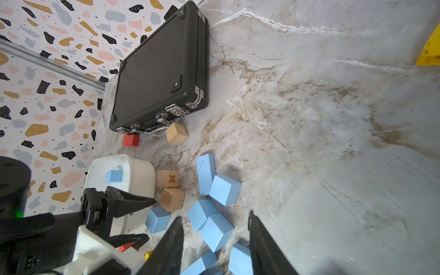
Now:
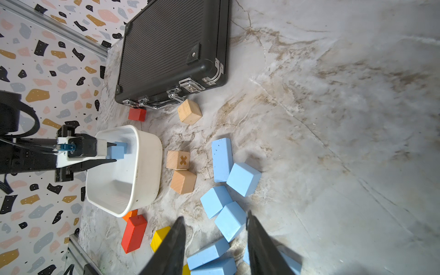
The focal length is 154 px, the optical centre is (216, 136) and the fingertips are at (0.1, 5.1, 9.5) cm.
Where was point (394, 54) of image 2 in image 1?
[332, 74]
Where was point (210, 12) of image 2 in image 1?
[189, 49]
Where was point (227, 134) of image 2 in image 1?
[210, 150]
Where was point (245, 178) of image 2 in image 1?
[224, 187]
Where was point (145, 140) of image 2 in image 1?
[137, 165]
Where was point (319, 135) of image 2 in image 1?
[285, 143]
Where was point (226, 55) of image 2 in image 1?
[206, 83]
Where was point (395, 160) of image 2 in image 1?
[344, 159]
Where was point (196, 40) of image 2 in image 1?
[178, 72]
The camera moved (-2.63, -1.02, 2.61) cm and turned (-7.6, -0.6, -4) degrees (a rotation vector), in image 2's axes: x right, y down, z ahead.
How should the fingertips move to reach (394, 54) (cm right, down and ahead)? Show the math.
In image 1: (332, 74)
Lens distortion: small
Corrected for the turn = (332, 74) rotated by (7.6, 0.6, 4) degrees = (347, 57)
Parallax in x = 347 - 394 = -47 px
Pixels from centre = 347 - 216 = 131 px
Depth = (focal length * move right - pixels from centre * move ahead) / parallax = (154 * (-2.63) - 131 * 2.61) / (-47) = (-405.02 - 341.91) / (-47) = -746.93 / (-47) = 15.9 cm
Right of the camera: about 18.4 cm
Down from the camera: about -7.9 cm
Offset = (right, down, depth) - fingertips = (18.4, -7.9, 15.9) - (0.1, 5.1, 9.5) = (18.3, -13.0, 6.4) cm
Would closing now pinch that exact spot? no
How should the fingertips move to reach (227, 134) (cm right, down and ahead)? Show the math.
In image 1: (210, 150)
Lens distortion: small
Corrected for the turn = (210, 150) rotated by (7.6, 0.6, 4) degrees = (211, 129)
Parallax in x = 211 - 227 = -16 px
Pixels from centre = 211 - 216 = -5 px
Depth = (focal length * move right - pixels from centre * move ahead) / parallax = (154 * (-2.63) - (-5) * 2.61) / (-16) = (-405.02 - (-13.05)) / (-16) = -391.97 / (-16) = 24.5 cm
Right of the camera = (x - centre x) * depth / focal length = (227 - 216) * 24.5 / 154 = 1.8 cm
Down from the camera = (y - centre y) * depth / focal length = (134 - 136) * 24.5 / 154 = -0.3 cm
Offset = (right, down, depth) - fingertips = (1.8, -0.3, 24.5) - (0.1, 5.1, 9.5) = (1.7, -5.4, 15.0) cm
Would closing now pinch that exact spot? no
